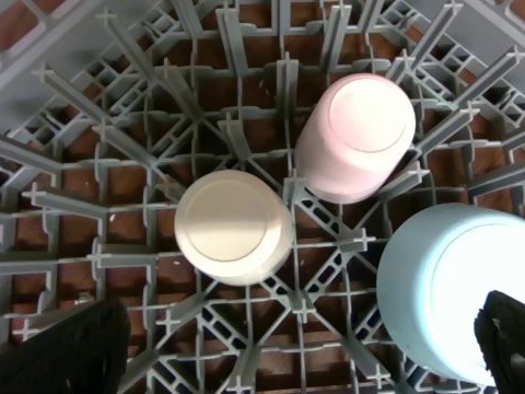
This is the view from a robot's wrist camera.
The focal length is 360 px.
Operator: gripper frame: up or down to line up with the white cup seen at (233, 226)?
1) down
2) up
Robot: 1)
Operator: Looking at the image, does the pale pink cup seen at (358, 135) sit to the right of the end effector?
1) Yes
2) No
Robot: 1)
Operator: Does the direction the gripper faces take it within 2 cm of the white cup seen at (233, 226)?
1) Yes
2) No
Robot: 2)
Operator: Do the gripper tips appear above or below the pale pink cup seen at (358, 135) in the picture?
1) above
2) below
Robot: 2)
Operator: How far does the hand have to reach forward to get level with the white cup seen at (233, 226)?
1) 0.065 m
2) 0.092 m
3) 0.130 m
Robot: 2)
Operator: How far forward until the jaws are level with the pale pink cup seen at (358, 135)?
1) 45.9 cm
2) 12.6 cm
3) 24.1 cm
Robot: 2)
